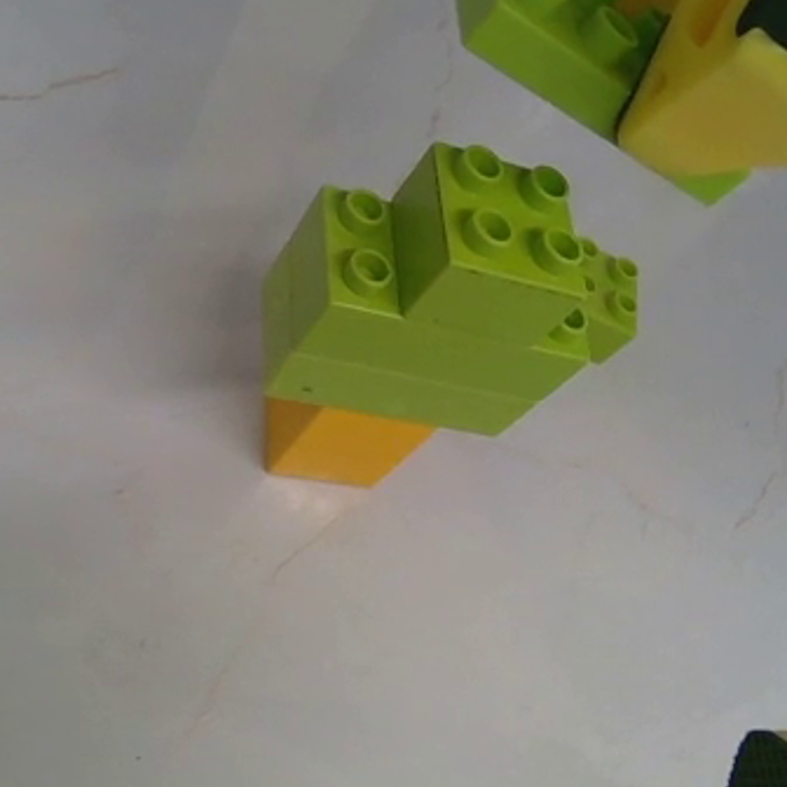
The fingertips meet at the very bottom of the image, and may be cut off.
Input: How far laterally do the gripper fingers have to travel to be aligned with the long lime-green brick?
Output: That's 4.7cm to the right.
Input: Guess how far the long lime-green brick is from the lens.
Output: It's about 15.5cm away.
